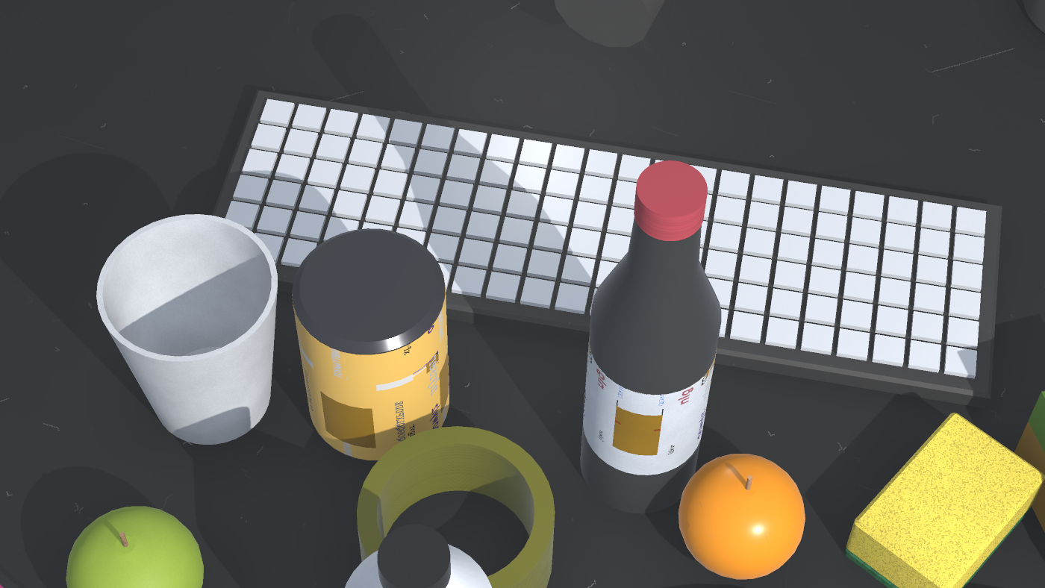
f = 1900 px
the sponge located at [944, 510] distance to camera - 931 mm
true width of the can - 72 mm
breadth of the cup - 83 mm
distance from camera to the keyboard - 1056 mm
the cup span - 118 mm
